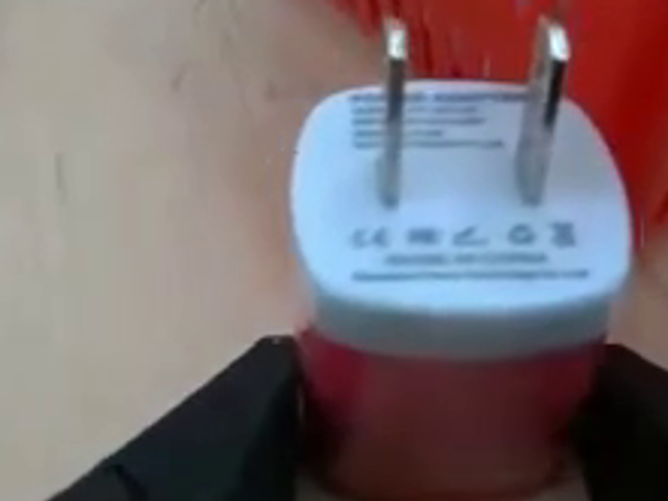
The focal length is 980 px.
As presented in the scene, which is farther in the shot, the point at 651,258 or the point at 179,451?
the point at 651,258

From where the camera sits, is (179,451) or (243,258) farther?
(243,258)

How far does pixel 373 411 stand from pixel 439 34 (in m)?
0.059

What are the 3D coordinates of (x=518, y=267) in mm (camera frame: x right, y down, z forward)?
(14, 1, 72)

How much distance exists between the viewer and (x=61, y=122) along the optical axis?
130 mm

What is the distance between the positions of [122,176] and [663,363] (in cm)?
6.8

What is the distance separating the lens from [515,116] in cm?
8.2

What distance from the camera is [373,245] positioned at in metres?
0.073

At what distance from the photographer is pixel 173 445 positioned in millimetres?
79

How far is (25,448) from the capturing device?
0.323ft

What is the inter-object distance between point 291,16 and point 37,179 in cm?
4.8

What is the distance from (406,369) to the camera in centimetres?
7.6

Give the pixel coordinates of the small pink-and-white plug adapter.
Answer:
[460,285]

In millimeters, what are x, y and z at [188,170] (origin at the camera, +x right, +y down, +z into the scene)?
(-18, -10, 125)

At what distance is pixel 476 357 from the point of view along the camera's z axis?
0.074m

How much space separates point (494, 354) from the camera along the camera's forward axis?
0.074 meters

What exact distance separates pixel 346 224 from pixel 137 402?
0.039m
